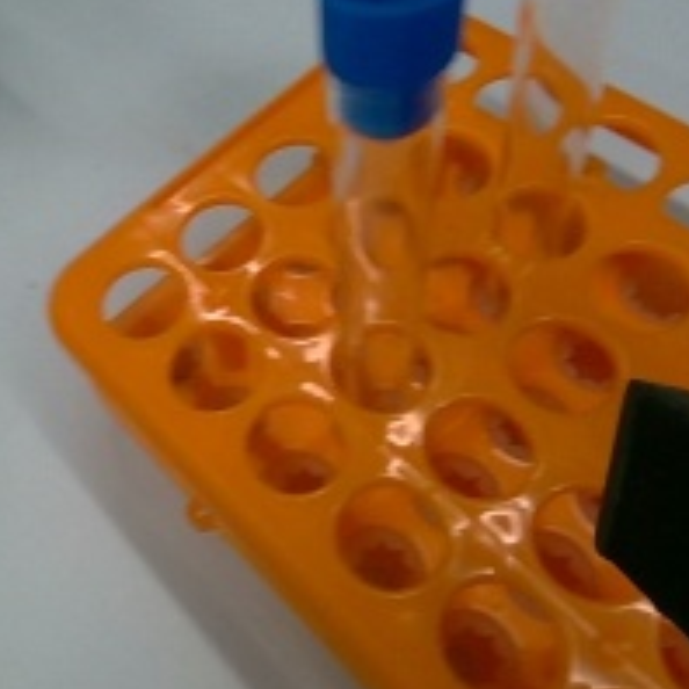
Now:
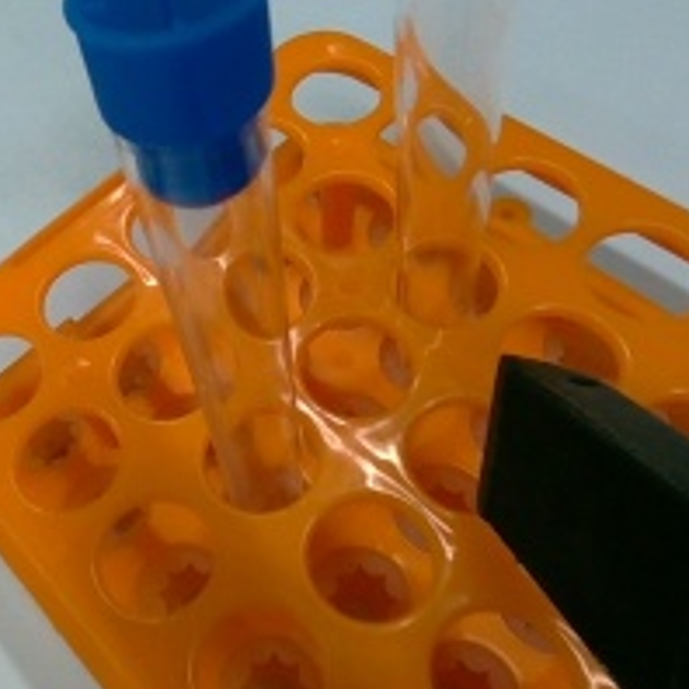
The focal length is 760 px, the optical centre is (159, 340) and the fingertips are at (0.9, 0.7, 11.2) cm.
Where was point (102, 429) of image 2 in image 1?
[228, 353]
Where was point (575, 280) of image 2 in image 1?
[657, 220]
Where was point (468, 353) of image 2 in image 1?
[559, 282]
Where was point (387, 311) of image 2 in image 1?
[487, 247]
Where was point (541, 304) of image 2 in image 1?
[627, 241]
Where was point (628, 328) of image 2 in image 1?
out of view
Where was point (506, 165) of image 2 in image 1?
[595, 122]
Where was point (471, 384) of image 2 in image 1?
[562, 308]
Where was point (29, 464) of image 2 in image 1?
[174, 375]
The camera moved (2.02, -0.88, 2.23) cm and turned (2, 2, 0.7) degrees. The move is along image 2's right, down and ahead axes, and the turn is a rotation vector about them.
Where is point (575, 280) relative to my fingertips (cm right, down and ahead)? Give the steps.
Same point in image 1: (657, 220)
Lens distortion: small
Without the rotation = (657, 220) rotated by (-2, -2, -0.7) degrees = (616, 244)
Disparity in x = 616 - 575 = 41 px
Pixels from centre = 616 - 159 = 457 px
Depth = (focal length × move right - pixels from centre × move ahead) / disparity = (760 × 2.02 - 457 × 2.23) / 41 = (1535.2 - 1019.11) / 41 = 516.09 / 41 = 12.6 cm
Right of the camera = (x - centre x) × depth / focal length = (575 - 159) × 12.6 / 760 = 6.9 cm
Down from the camera = (y - centre y) × depth / focal length = (280 - 340) × 12.6 / 760 = -1.0 cm
From the fingertips = (right, down, depth) - fingertips = (6.9, -1.0, 12.6) - (0.9, 0.7, 11.2) = (6.0, -1.7, 1.4) cm
Would closing now pinch that exact spot? no
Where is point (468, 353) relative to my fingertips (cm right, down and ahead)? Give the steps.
Same point in image 1: (559, 282)
Lens distortion: small
Without the rotation = (559, 282) rotated by (-2, -2, -0.7) degrees = (524, 305)
Disparity in x = 524 - 468 = 56 px
Pixels from centre = 524 - 159 = 365 px
Depth = (focal length × move right - pixels from centre × move ahead) / disparity = (760 × 2.02 - 365 × 2.23) / 56 = (1535.2 - 813.95) / 56 = 721.25 / 56 = 12.9 cm
Right of the camera = (x - centre x) × depth / focal length = (468 - 159) × 12.9 / 760 = 5.2 cm
Down from the camera = (y - centre y) × depth / focal length = (353 - 340) × 12.9 / 760 = 0.2 cm
From the fingertips = (right, down, depth) - fingertips = (5.2, 0.2, 12.9) - (0.9, 0.7, 11.2) = (4.3, -0.5, 1.7) cm
Would closing now pinch that exact spot? no
